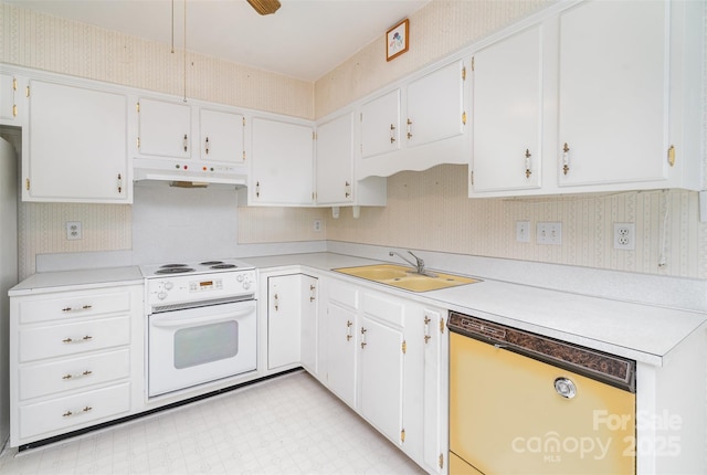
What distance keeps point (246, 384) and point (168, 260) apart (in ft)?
3.96

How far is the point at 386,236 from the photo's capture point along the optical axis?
9.50ft

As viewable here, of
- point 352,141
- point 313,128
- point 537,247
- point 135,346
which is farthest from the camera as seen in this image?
point 313,128

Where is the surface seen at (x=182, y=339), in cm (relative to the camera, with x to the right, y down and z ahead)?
(-117, 70, 233)

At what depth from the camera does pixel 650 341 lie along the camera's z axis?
1024mm

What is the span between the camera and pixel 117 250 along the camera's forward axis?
261cm

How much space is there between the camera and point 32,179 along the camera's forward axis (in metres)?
2.11

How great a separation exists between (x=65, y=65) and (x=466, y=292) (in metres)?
2.98

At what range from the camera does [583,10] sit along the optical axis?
1.36 meters

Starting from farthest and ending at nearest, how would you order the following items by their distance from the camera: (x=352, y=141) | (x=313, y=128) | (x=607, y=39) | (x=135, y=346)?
(x=313, y=128), (x=352, y=141), (x=135, y=346), (x=607, y=39)

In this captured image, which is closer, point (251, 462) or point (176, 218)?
point (251, 462)

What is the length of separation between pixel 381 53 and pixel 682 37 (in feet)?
5.79

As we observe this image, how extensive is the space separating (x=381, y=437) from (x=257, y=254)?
1936 millimetres

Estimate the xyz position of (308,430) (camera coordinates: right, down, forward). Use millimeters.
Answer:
(-282, 1214, 2135)

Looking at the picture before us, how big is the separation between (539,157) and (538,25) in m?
0.58

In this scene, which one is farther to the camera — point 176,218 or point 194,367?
point 176,218

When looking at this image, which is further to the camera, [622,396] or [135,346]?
[135,346]

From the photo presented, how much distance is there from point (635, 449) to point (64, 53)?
359 cm

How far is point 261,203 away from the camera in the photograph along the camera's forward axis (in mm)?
2996

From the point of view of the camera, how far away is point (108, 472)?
178 cm

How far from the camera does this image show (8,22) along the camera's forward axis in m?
2.16

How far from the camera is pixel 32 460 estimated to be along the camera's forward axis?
187cm

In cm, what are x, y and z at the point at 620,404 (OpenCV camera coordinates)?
(80, 50, 101)
